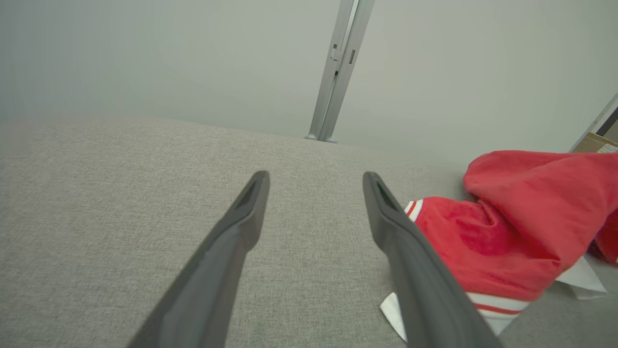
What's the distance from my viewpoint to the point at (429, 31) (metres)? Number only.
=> 0.603
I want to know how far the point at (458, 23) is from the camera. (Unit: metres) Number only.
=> 0.597
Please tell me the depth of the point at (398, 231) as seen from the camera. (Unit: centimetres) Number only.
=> 7.5
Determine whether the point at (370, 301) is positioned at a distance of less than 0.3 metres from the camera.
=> Yes.
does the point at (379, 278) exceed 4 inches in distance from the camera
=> Yes.
